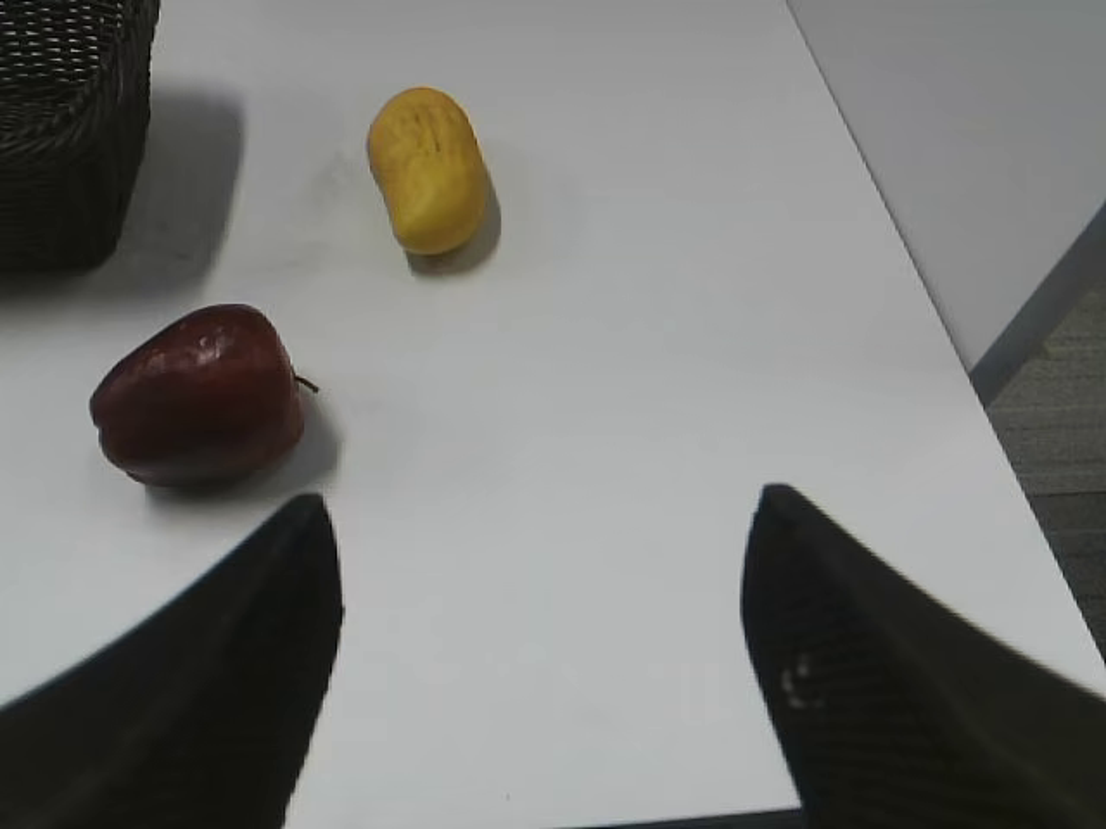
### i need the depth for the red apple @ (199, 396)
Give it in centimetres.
Its depth is about 35.3 cm.

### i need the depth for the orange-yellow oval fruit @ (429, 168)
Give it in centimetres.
Its depth is about 47.0 cm.

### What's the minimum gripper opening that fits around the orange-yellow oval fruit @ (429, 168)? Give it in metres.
It's about 0.060 m across.

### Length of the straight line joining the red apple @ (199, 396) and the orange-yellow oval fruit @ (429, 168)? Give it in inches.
Around 7.4 in.

